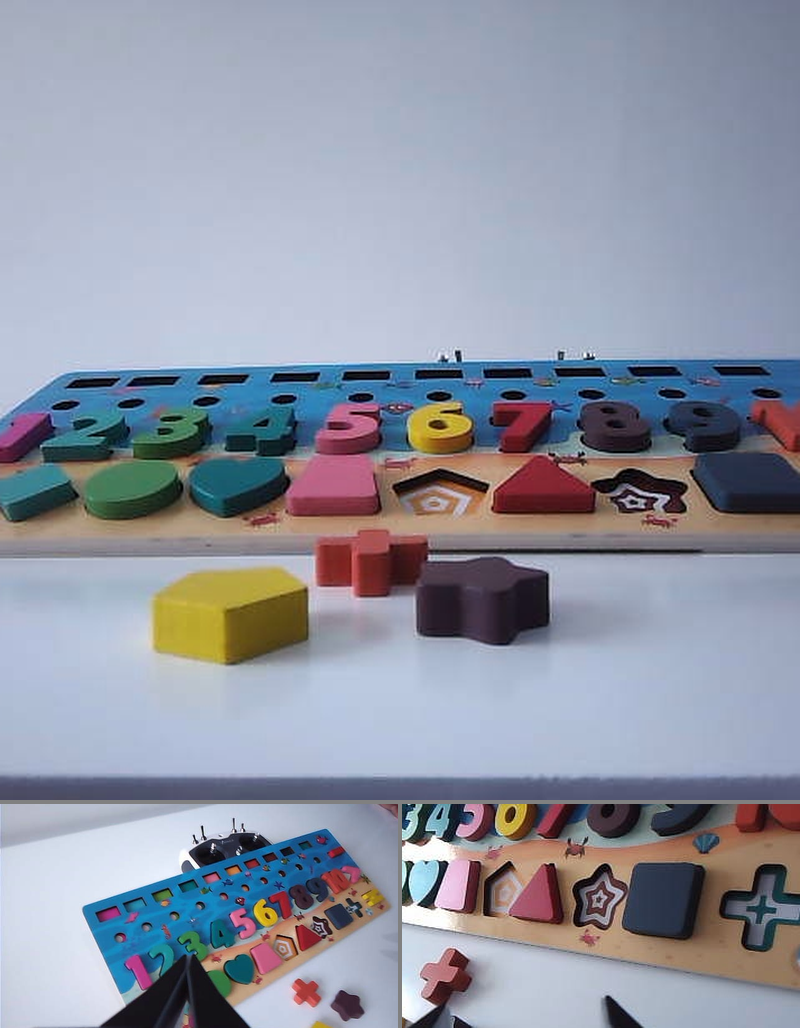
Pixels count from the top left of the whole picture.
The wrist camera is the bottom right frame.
breadth of the cube near [662, 899] (cm) = 3.2
distance camera to the cube near [662, 899] (cm) = 22.1
